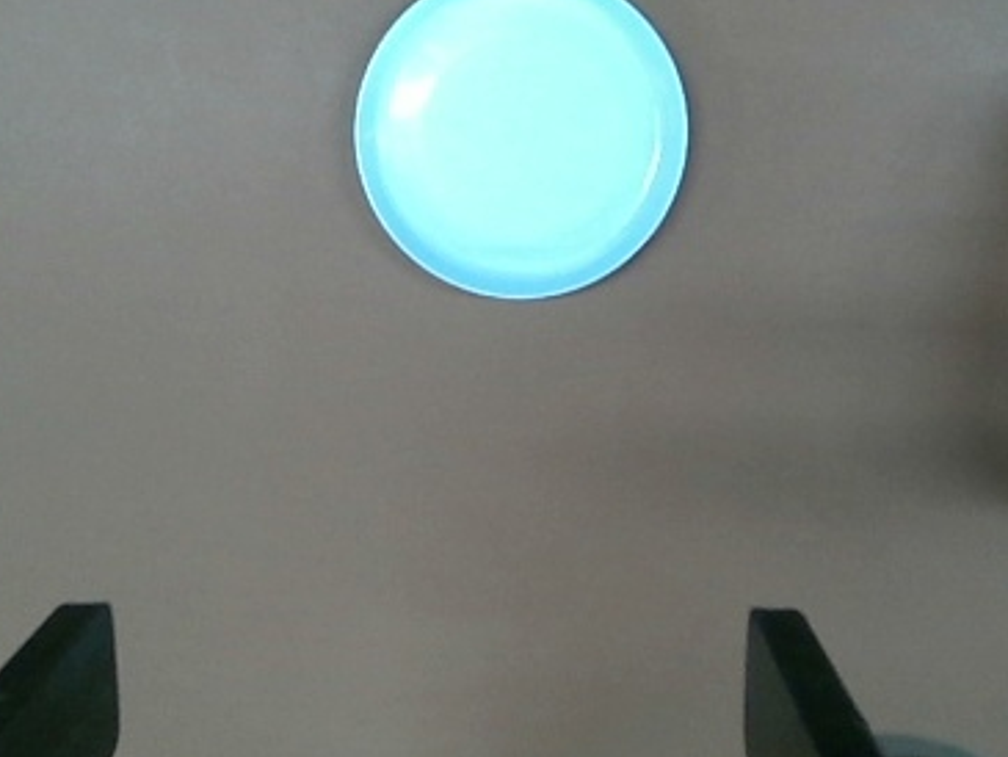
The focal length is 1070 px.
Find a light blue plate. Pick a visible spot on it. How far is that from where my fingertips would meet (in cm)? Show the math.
Where the fingertips would meet: pixel (430, 668), depth ≈ 16.4 cm
Light blue plate: pixel (523, 98), depth ≈ 60.7 cm
Forward = object depth - fingertip depth = 60.7 - 16.4 = 44.3 cm
Right of the fingertips ≈ 2.5 cm
Down from the fingertips ≈ -15.6 cm
Distance = √(forward² + right² + down²) = √(44.3² + 2.5² + (-15.6)²) = 47.0 cm
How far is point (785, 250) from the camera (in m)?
0.618
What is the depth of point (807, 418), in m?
0.626
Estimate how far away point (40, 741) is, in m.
0.126
